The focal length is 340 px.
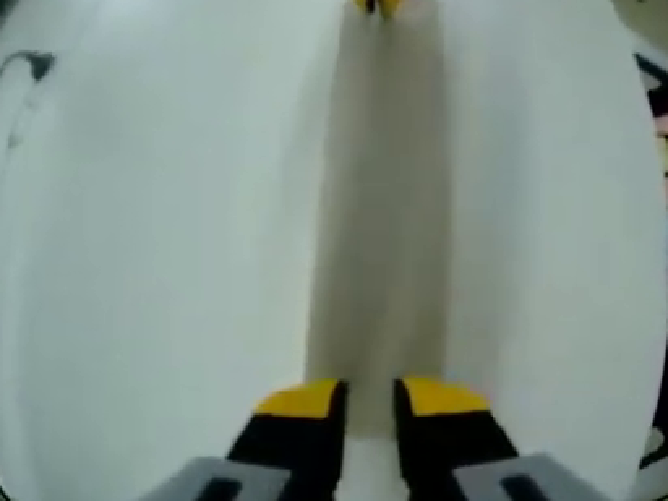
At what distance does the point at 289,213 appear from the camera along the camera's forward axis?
17.1 centimetres

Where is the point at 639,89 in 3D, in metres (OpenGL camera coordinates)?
(0.226, 0.119, -0.154)

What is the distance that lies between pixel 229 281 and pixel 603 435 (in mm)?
231

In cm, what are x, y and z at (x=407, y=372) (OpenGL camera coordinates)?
(3.2, -5.6, -14.6)

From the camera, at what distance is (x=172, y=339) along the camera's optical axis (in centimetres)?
17.0

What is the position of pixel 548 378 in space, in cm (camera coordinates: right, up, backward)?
(10.8, -6.9, -14.1)

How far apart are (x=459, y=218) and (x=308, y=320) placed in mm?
89

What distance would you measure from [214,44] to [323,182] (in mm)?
141

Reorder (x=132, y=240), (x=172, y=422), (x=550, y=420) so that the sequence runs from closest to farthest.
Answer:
(x=550, y=420)
(x=172, y=422)
(x=132, y=240)

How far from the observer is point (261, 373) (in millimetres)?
161

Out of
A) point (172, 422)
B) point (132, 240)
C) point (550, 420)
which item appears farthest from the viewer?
point (132, 240)

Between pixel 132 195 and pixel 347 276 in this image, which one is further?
pixel 132 195

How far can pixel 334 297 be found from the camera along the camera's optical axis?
0.157 m

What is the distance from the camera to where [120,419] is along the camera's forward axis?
0.551 ft

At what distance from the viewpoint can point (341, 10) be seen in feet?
0.627

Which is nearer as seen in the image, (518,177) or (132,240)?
(518,177)

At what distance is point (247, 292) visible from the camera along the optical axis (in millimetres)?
168

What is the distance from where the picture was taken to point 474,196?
160 millimetres

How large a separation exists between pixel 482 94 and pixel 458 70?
0.022 metres

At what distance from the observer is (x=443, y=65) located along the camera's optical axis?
0.572 ft

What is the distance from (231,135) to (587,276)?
21.6cm

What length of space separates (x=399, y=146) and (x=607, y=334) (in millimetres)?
156

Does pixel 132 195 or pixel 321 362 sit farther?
pixel 132 195
